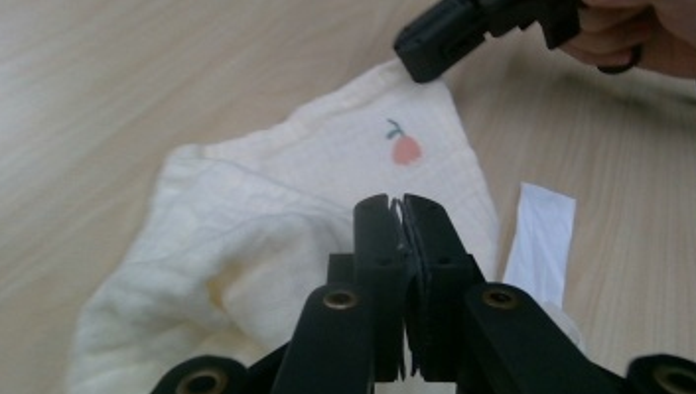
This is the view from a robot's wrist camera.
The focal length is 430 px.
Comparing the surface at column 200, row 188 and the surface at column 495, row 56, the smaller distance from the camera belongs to the surface at column 200, row 188.
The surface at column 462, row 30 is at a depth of eight inches.
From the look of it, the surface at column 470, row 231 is seven inches from the camera.
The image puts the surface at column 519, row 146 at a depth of nine inches.
